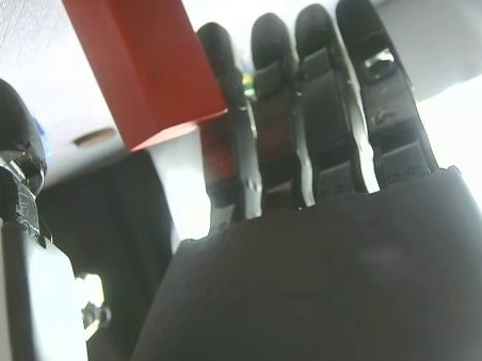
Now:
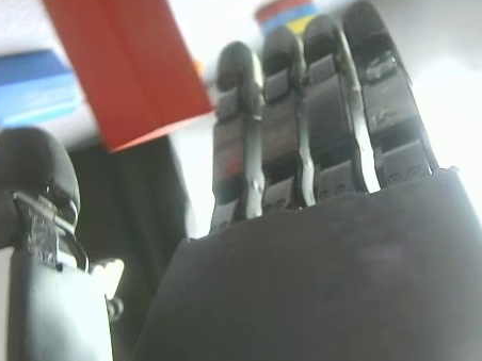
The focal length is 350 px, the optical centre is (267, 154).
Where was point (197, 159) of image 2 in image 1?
[179, 185]
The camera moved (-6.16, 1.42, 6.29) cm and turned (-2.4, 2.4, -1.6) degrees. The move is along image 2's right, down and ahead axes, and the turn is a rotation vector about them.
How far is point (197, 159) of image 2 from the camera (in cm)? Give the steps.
In image 1: (179, 185)
Lens distortion: small
Corrected for the turn = (179, 185) rotated by (2.4, -2.4, 1.6) degrees = (163, 168)
Disparity in x = 163 - 197 = -34 px
Pixels from centre = 163 - 267 = -104 px
Depth = (focal length * move right - pixels from centre * move ahead) / disparity = (350 * (-6.16) - (-104) * 6.29) / (-34) = (-2156 - (-654.16)) / (-34) = -1501.84 / (-34) = 44.2 cm
